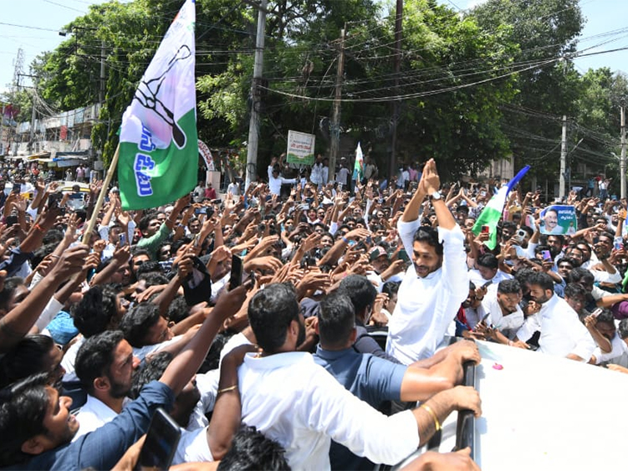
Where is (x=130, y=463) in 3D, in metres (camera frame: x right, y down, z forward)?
(-0.65, 0.81, 1.94)

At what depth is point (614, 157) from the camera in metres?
41.1

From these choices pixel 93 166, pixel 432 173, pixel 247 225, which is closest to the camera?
pixel 432 173

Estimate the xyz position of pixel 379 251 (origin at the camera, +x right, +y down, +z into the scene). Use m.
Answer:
(0.77, 0.19, 6.58)

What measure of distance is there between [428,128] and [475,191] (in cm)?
602

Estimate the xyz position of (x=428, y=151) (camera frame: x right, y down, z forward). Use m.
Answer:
(5.00, -3.70, 24.47)

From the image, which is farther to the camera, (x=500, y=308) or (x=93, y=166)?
(x=93, y=166)

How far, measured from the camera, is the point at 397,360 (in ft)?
10.4

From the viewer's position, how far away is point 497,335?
4670 millimetres

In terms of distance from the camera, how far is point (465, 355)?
2.38 meters

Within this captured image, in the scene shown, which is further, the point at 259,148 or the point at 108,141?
the point at 108,141

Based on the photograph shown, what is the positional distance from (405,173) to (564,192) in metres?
13.4

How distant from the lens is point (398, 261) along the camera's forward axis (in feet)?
18.6

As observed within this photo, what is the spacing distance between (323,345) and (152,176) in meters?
1.84

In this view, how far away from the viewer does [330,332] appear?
253cm

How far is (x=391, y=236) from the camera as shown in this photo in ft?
27.1

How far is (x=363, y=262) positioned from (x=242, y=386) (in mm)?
2972

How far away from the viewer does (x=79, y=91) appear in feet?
136

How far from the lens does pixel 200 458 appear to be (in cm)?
212

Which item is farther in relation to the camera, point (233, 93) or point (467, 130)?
point (467, 130)

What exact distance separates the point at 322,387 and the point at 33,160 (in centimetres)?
5563

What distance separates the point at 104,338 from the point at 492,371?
170cm

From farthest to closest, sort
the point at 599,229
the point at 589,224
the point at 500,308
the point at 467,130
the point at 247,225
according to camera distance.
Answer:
1. the point at 467,130
2. the point at 589,224
3. the point at 599,229
4. the point at 247,225
5. the point at 500,308
